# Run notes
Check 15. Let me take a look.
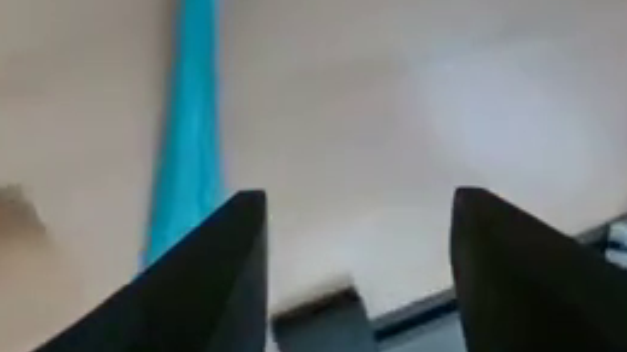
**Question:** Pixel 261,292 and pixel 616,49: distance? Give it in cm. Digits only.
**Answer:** 13.1

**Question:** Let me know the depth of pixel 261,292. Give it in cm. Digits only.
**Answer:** 9.5

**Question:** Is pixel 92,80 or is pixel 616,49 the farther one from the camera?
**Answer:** pixel 616,49

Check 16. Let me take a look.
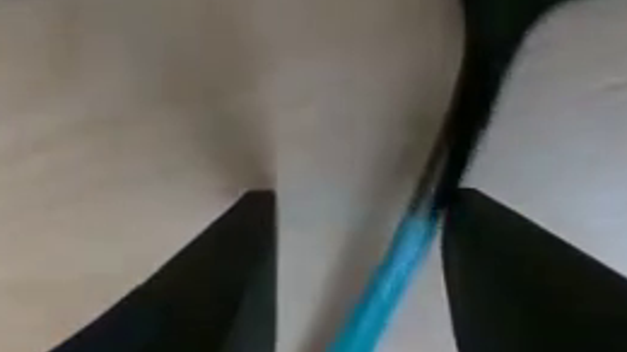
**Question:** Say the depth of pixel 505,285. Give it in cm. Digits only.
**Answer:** 8.4

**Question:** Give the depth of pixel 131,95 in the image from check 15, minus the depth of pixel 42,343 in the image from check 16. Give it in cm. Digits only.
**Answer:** 2.0

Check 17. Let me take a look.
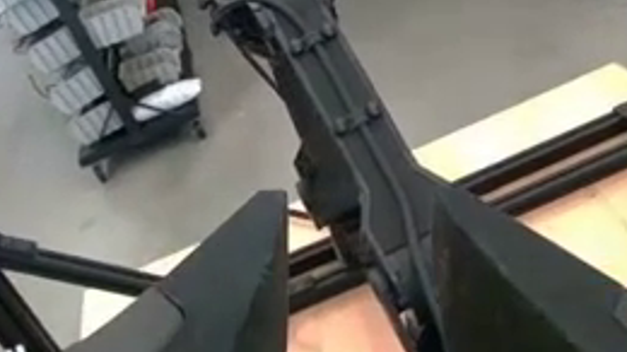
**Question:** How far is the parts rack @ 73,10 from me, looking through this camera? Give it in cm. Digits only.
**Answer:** 263.7

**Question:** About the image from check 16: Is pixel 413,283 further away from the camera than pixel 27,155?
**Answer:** Yes.

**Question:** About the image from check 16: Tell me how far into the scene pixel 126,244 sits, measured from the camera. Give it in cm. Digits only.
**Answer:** 11.8

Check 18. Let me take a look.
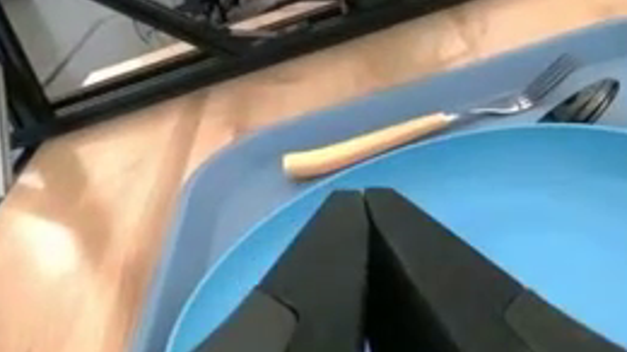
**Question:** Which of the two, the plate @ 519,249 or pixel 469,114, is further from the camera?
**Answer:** pixel 469,114

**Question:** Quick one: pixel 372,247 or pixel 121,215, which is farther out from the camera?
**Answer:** pixel 121,215

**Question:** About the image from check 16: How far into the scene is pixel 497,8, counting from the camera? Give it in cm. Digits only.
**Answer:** 9.3

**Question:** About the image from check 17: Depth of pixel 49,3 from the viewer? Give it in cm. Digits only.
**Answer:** 263.0

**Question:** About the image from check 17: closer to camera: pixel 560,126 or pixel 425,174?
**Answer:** pixel 425,174

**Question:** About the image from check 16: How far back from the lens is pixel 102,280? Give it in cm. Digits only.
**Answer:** 12.3

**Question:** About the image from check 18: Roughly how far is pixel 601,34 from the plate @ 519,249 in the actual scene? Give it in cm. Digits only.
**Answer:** 21.3

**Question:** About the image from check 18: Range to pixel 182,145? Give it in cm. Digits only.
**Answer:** 64.4

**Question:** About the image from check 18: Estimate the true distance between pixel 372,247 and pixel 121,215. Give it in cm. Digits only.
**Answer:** 50.0

